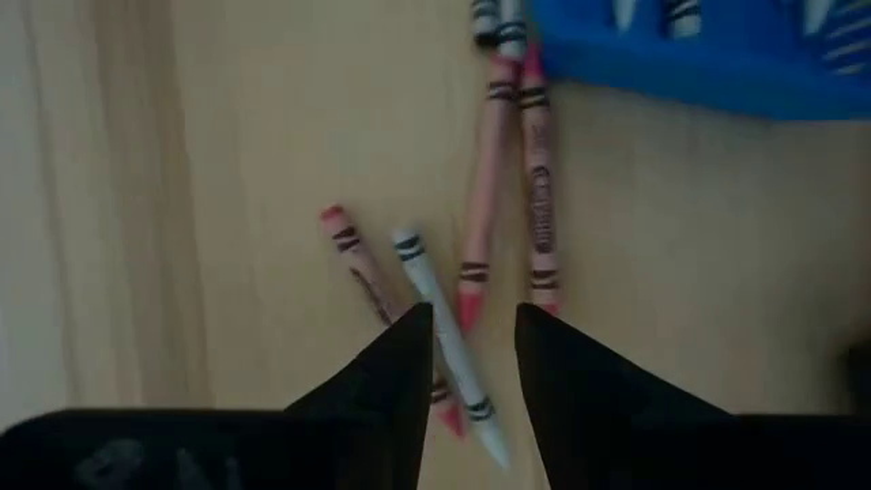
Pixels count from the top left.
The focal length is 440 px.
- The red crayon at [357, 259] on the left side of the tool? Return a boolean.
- true
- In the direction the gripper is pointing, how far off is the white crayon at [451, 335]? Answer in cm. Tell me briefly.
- Close to 3.8 cm.
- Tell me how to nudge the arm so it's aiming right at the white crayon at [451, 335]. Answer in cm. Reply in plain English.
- 0.6 cm to the left and 2.5 cm down, then it's aligned.
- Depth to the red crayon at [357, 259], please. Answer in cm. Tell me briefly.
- About 15.2 cm from the camera.
